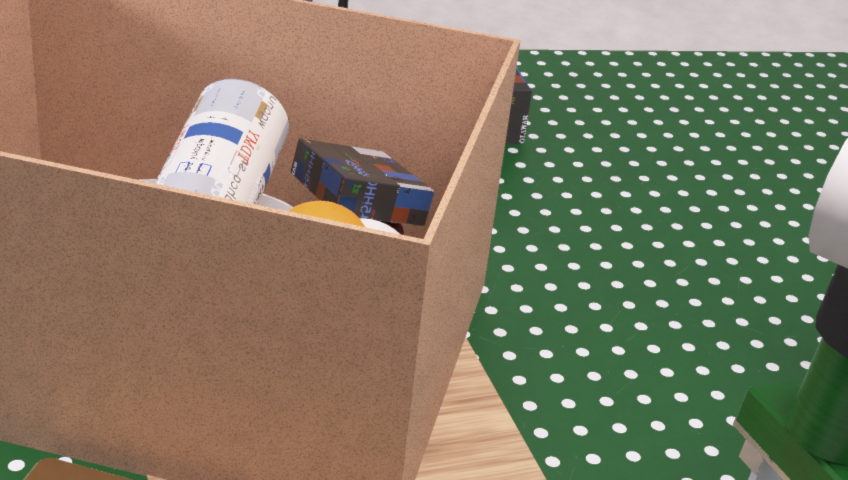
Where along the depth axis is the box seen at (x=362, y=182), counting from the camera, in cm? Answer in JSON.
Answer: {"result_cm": 85.3}
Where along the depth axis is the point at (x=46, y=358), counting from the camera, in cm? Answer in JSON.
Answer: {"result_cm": 76.9}
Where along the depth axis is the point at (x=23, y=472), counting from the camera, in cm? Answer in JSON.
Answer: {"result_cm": 79.5}
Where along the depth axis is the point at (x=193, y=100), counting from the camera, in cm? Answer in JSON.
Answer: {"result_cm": 99.8}
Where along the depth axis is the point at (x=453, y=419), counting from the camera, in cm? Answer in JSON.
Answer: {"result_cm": 87.7}
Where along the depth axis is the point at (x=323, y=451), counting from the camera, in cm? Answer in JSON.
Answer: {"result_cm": 75.5}
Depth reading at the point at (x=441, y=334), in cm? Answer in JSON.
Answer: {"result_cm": 80.0}
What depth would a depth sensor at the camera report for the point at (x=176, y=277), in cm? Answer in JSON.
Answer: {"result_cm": 71.3}
